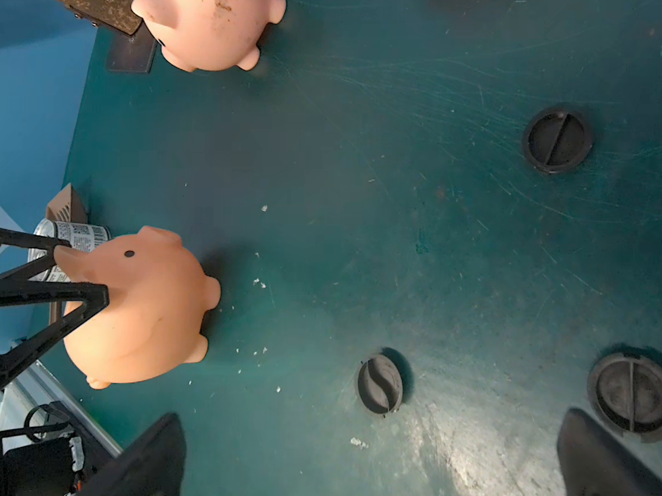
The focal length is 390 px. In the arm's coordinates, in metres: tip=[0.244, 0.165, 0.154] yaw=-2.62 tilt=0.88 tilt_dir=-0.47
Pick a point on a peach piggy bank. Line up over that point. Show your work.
Peach piggy bank: pixel (142, 334)
Spot straight below the gripper: (514, 374)
Error right in the image: about -0.256 m
Error up in the image: about 0.014 m
Image right, in the arm's axes = (cos(yaw), sin(yaw)) = (cos(-2.62), sin(-2.62)) = (-0.867, -0.498)
Image up, in the arm's axes = (-sin(yaw), cos(yaw)) = (0.498, -0.867)
Move = error right * image right + error up * image up = -0.256 * (-0.867, -0.498) + 0.014 * (0.498, -0.867) = (0.229, 0.115) m
New position = tip + move = (0.244, 0.165) + (0.229, 0.115) = (0.473, 0.280) m
Distance to move = sqrt(0.229^2 + 0.115^2) = 0.256 m
Lined up before moving (within 0.02 m)? 0.256 >= 0.02, so no
